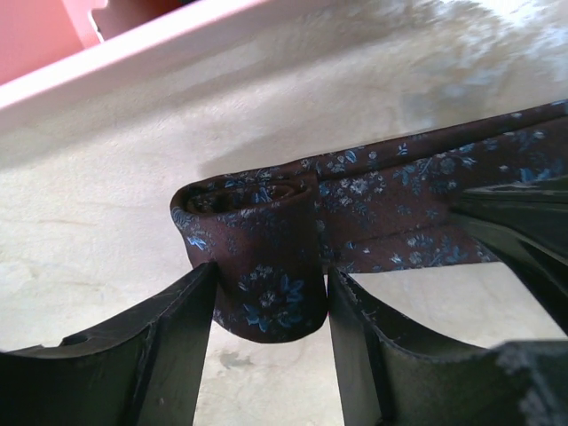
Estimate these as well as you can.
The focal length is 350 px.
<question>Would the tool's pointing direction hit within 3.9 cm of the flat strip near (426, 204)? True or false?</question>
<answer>False</answer>
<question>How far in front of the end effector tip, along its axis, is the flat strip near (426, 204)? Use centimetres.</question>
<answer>2.4 cm</answer>
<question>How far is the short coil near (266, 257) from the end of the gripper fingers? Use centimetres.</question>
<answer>2.4 cm</answer>
